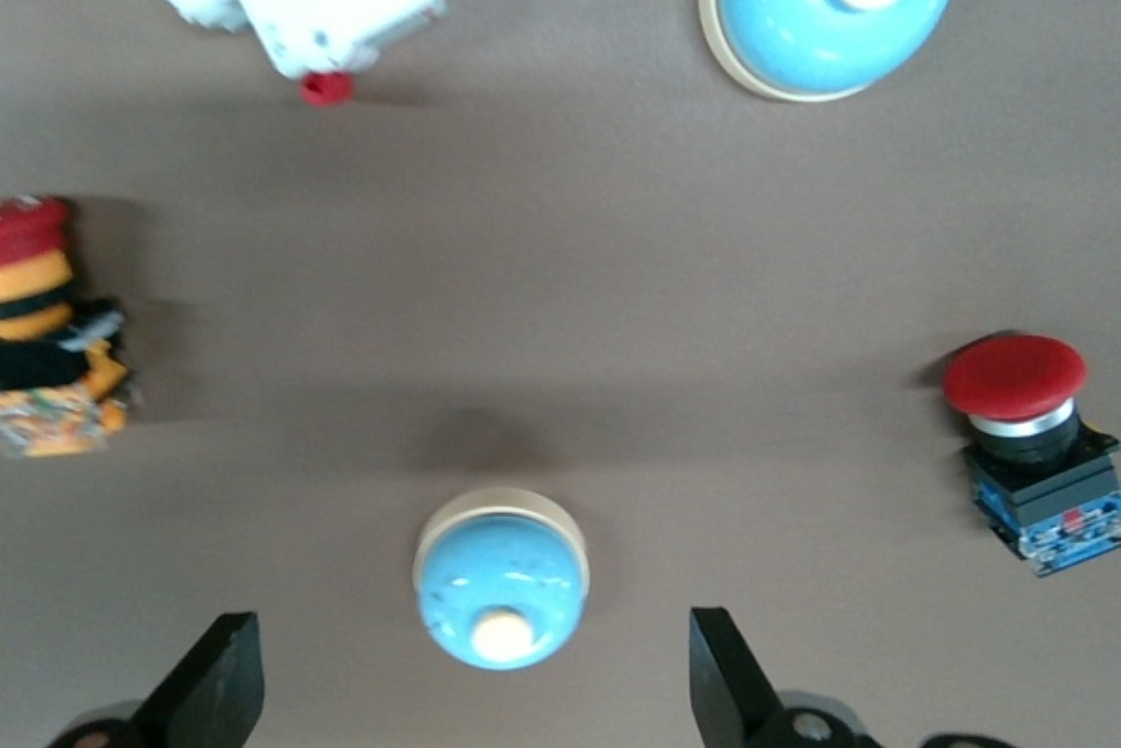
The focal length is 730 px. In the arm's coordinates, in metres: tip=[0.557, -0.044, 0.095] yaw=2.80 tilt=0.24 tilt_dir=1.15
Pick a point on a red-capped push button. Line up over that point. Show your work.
Red-capped push button: at (1010, 377)
Going straight down, the gripper lands at: (494, 427)
Offset right in the image: about 0.162 m
Offset up in the image: about 0.028 m
Image right, in the arm's axes = (cos(yaw), sin(yaw)) = (cos(2.80), sin(2.80)) = (-0.942, 0.335)
Image up, in the arm's axes = (-sin(yaw), cos(yaw)) = (-0.335, -0.942)
Move = offset right * image right + offset up * image up = 0.162 * (-0.942, 0.335) + 0.028 * (-0.335, -0.942) = (-0.162, 0.028) m
Goal = tip + move = (0.557, -0.044) + (-0.162, 0.028) = (0.395, -0.016) m
Distance to move = sqrt((-0.162)^2 + 0.028^2) = 0.164 m
Already lined up (within 0.02 m)? 0.164 >= 0.02, so no
